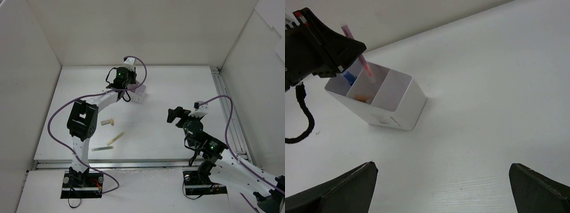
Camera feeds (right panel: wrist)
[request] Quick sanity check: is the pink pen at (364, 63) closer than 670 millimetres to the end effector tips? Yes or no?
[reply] yes
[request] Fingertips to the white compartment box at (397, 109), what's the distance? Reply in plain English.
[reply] Distance from the fingertips to the white compartment box at (397, 109): 302 millimetres.
